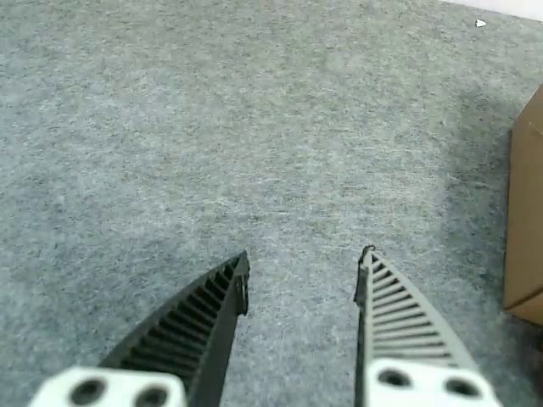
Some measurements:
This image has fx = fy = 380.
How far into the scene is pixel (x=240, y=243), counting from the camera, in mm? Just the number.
210
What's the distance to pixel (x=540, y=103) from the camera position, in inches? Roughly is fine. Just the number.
9
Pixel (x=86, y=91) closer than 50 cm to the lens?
yes
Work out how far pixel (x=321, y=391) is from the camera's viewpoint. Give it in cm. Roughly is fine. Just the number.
17
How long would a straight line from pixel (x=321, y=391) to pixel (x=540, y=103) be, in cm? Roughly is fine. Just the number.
21
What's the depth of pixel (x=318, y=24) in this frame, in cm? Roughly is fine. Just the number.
34
